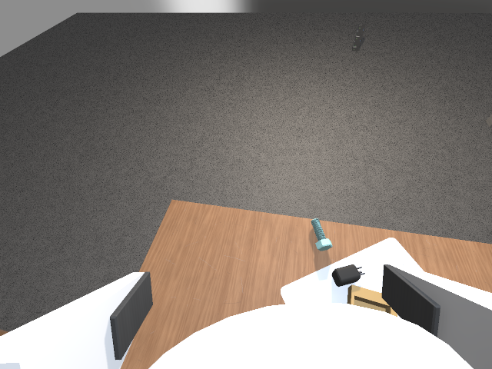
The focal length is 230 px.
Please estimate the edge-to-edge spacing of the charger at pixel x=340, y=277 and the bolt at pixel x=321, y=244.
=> 0.050 m
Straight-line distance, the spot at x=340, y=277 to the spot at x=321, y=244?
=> 0.078 m
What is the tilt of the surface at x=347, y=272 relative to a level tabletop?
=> 1 deg
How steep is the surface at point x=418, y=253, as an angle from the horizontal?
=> 0 deg
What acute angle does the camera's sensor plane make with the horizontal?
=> 38 deg
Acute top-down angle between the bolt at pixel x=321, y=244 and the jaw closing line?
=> 83 deg
